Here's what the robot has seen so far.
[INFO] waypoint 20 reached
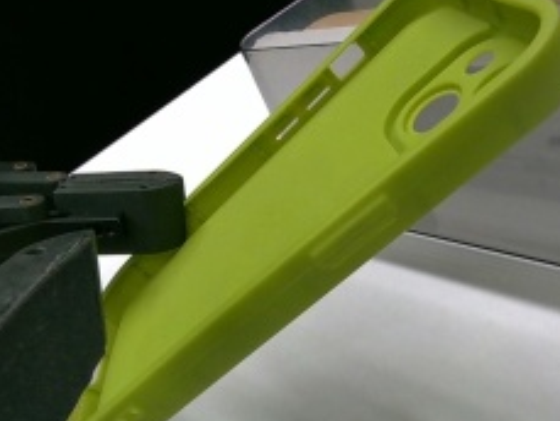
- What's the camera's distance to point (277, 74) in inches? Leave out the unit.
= 9.5
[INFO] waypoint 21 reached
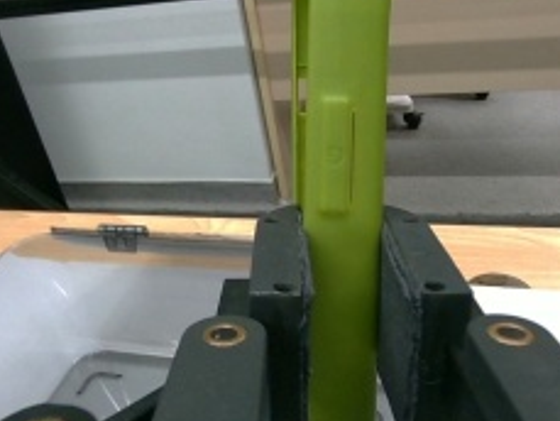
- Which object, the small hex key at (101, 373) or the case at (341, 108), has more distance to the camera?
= small hex key
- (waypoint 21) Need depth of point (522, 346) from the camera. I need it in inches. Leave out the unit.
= 2.7
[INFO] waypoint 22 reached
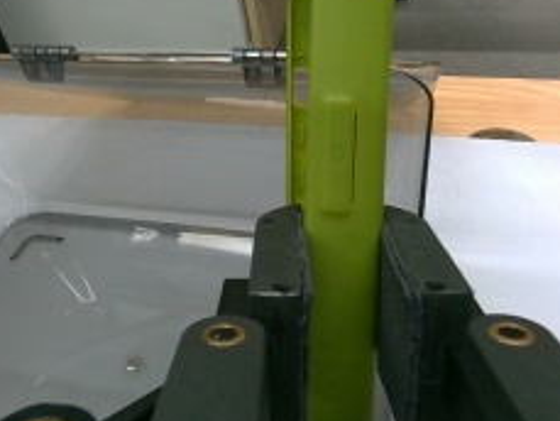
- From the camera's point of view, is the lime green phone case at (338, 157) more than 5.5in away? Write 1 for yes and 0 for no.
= 0
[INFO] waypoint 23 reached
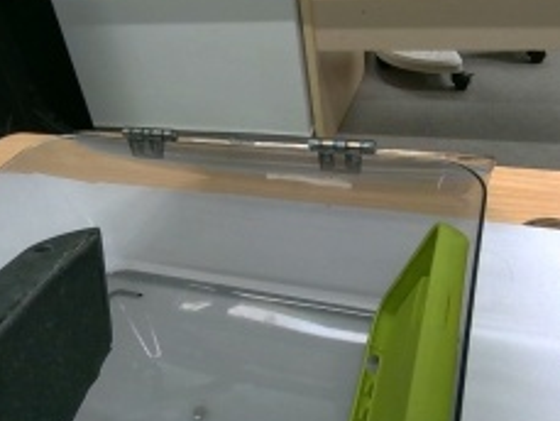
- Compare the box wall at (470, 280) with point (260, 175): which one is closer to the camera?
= box wall at (470, 280)
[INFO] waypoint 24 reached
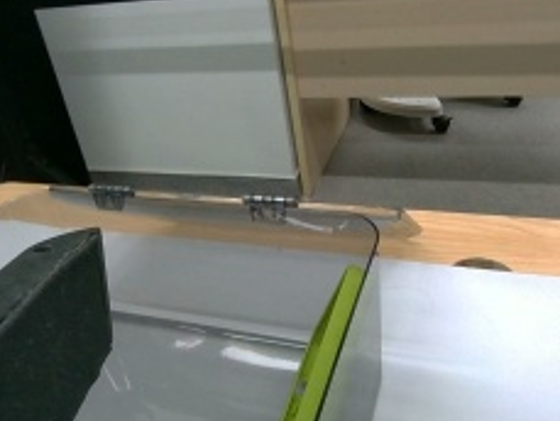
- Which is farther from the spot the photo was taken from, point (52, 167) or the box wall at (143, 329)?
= point (52, 167)
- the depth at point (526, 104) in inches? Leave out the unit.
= 78.3
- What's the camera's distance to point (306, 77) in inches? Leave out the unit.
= 57.2
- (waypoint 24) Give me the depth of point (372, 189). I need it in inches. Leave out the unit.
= 64.5
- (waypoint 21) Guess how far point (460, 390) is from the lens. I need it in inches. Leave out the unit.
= 3.0
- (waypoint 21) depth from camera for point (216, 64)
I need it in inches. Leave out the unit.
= 55.8
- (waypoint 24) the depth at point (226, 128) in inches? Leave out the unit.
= 62.3
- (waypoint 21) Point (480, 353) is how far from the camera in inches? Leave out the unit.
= 2.6
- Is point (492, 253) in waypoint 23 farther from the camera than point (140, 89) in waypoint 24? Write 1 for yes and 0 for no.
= 0
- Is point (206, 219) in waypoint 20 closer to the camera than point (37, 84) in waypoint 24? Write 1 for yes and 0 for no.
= 1
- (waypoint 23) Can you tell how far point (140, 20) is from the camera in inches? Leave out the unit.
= 58.8
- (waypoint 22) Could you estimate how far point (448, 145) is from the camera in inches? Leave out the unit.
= 12.1
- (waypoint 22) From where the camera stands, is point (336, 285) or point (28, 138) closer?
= point (336, 285)
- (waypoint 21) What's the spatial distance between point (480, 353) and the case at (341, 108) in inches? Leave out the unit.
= 1.7
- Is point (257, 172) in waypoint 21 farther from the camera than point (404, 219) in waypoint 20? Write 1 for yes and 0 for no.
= 1
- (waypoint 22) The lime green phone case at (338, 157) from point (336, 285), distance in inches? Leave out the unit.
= 1.0
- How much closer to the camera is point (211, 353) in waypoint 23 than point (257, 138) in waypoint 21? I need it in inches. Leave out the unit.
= 48.9
